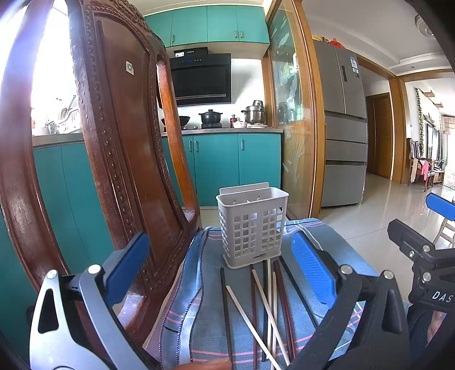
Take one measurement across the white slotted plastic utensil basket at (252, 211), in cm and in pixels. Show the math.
True size ≈ 17.8 cm
Edge pixels: (250, 184), (260, 261)
Size in pixels = √((260 - 250)² + (261 - 184)²) = 78 px
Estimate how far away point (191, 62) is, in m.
1.56
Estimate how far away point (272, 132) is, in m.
1.57
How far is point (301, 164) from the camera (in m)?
1.24
